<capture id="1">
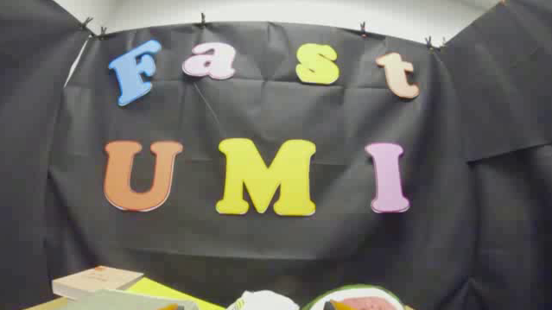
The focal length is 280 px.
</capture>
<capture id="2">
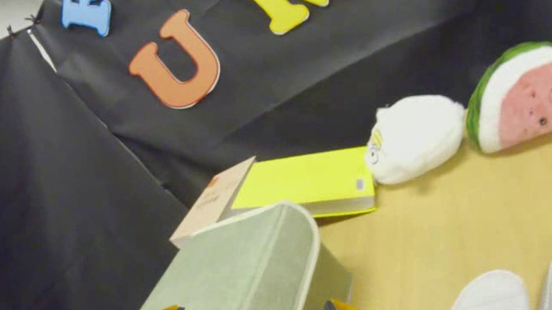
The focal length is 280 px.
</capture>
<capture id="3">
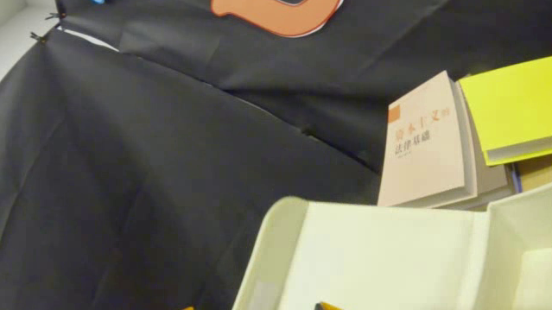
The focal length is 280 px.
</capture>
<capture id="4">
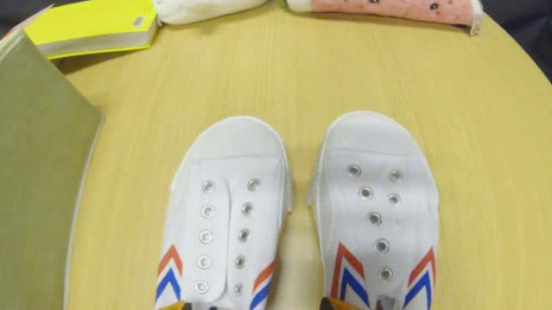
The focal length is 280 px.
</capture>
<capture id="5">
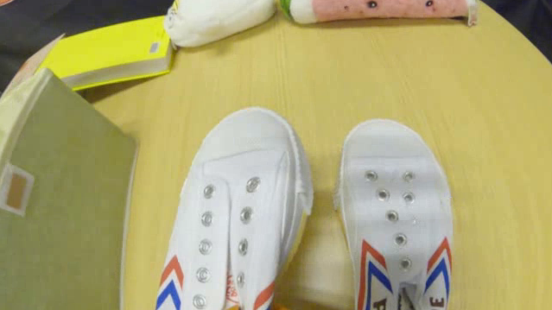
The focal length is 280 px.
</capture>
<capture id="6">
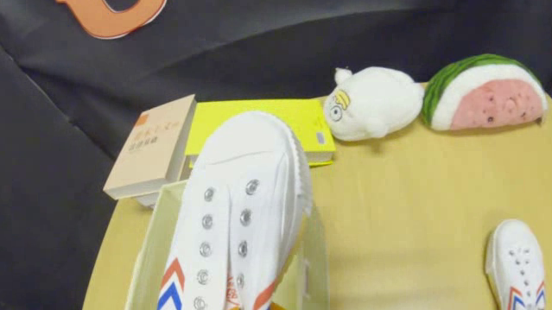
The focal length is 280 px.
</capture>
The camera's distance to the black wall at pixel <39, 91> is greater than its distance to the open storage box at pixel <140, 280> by 14.1 in.
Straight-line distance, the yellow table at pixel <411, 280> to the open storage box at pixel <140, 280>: 13.5 in.
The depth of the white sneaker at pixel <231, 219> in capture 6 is 5.6 in.
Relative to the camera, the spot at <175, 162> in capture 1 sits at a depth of 36.6 in.
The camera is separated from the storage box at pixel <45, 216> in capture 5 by 6.7 in.
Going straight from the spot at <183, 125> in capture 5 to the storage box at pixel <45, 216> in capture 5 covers 8.0 in.
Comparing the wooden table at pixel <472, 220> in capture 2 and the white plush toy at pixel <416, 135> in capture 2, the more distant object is the white plush toy.
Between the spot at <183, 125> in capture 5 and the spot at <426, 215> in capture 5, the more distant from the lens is the spot at <183, 125> in capture 5.
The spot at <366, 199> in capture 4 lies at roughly 6.4 in from the camera.
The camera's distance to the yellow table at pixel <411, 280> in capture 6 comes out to 12.0 in.
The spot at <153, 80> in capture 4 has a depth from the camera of 12.0 in.
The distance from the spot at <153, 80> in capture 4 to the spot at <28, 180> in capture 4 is 7.7 in.
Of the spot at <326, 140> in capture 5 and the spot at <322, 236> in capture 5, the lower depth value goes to the spot at <322, 236> in capture 5.
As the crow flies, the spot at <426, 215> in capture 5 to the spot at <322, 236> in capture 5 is 3.6 in.
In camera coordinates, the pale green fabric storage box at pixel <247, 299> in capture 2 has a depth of 7.6 in.
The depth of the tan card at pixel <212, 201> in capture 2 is 23.0 in.
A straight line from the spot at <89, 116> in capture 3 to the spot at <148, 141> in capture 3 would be 9.0 in long.
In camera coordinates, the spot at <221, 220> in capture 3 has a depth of 30.0 in.
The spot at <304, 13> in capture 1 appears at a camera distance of 49.4 in.
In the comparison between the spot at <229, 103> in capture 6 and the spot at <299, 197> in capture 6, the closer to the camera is the spot at <299, 197> in capture 6.
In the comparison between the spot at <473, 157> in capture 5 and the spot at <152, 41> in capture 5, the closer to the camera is the spot at <473, 157> in capture 5.
